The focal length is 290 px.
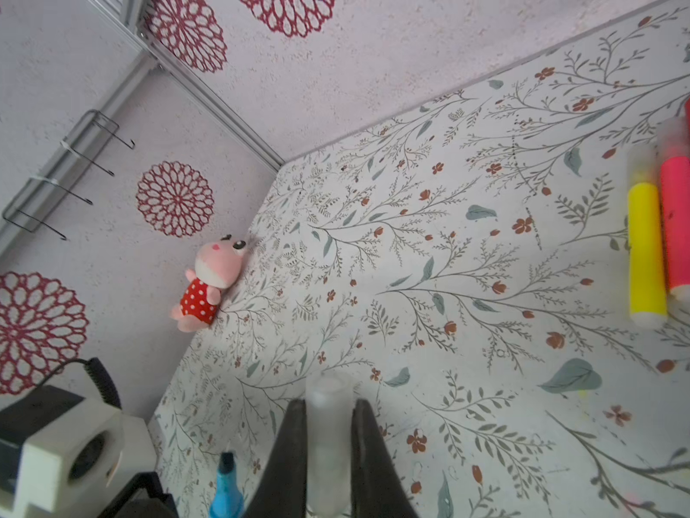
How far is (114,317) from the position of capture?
1.970 feet

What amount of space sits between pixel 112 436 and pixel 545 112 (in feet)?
1.45

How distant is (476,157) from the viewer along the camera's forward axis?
1.141 ft

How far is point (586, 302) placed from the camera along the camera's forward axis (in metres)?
0.22

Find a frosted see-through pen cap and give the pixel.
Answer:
[328,426]

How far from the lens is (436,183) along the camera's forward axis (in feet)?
1.22

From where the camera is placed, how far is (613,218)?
0.23 m

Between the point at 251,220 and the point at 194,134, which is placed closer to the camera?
the point at 194,134

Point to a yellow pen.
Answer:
[645,251]

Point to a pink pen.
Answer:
(683, 225)

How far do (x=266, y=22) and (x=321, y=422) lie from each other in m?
0.61

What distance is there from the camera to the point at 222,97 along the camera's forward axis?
0.70m

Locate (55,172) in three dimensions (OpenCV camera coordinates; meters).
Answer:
(-0.542, -0.152, 0.509)

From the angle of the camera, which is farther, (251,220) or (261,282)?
(251,220)

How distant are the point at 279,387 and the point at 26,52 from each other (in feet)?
2.39

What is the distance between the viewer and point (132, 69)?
58.4 centimetres

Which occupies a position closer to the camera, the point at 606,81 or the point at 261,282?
the point at 606,81

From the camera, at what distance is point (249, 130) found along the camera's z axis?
2.526 feet

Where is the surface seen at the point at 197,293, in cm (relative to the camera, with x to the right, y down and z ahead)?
(-30.3, 6.5, 58.0)

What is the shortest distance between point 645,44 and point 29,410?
1.700ft
